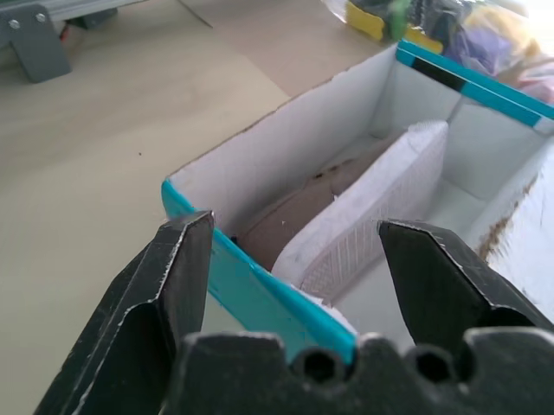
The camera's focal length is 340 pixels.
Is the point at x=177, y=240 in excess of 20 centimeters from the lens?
No
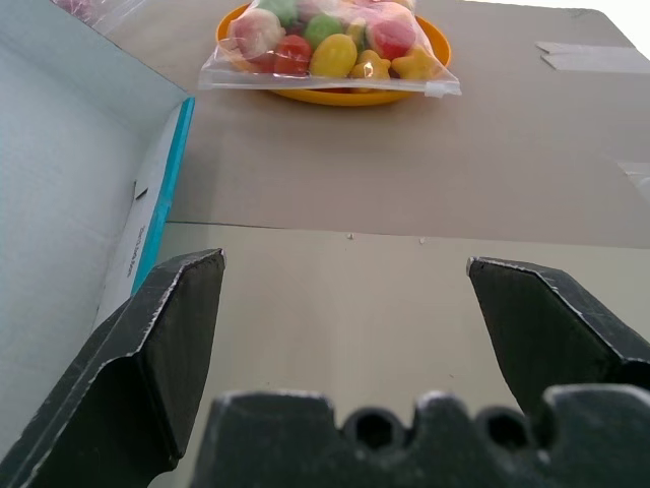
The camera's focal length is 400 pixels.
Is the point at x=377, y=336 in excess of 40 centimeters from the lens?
No
